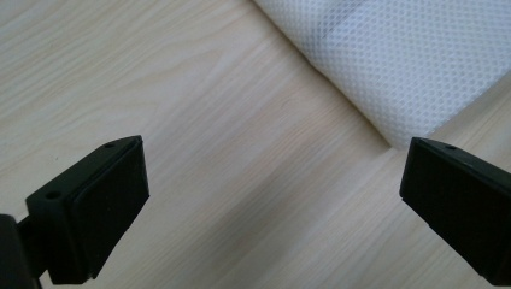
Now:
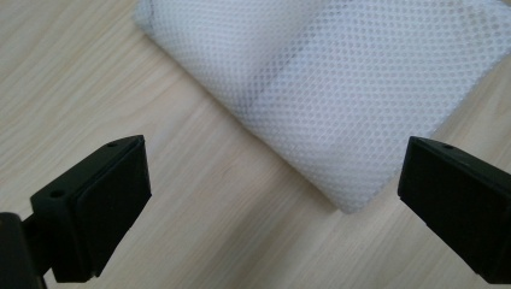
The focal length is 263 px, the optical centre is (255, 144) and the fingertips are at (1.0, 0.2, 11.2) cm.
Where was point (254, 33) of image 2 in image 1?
out of view
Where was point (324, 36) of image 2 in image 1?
out of view
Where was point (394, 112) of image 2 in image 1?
[465, 55]
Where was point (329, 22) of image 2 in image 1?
out of view
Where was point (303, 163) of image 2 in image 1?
[362, 100]
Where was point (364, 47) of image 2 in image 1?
out of view
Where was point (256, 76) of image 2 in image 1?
[326, 16]
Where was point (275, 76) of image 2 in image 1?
[345, 17]
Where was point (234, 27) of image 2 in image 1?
out of view
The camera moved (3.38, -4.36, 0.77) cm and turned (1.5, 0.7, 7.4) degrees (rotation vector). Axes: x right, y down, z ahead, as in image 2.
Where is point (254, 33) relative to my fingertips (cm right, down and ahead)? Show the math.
Match in image 1: out of view, so can't triangulate
Depth by eye ≈ 16.6 cm
Right of the camera = (x - centre x) · depth / focal length = (254 - 255) · 16.6 / 263 = -0.1 cm
Down from the camera = (y - centre y) · depth / focal length = (33 - 144) · 16.6 / 263 = -7.0 cm
From the fingertips = (right, down, depth) - fingertips = (-0.1, -7.0, 16.6) - (1.0, 0.2, 11.2) = (-1.1, -7.2, 5.4) cm
Between the fingers? no
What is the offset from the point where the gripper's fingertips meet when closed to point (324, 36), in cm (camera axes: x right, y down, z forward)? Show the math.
Match in image 1: out of view, so can't triangulate
Depth by eye ≈ 16.1 cm
Right of the camera = (x - centre x) · depth / focal length = (324 - 255) · 16.1 / 263 = 4.2 cm
Down from the camera = (y - centre y) · depth / focal length = (36 - 144) · 16.1 / 263 = -6.6 cm
From the fingertips = (right, down, depth) - fingertips = (4.2, -6.6, 16.1) - (1.0, 0.2, 11.2) = (3.2, -6.8, 4.9) cm
Between the fingers? no
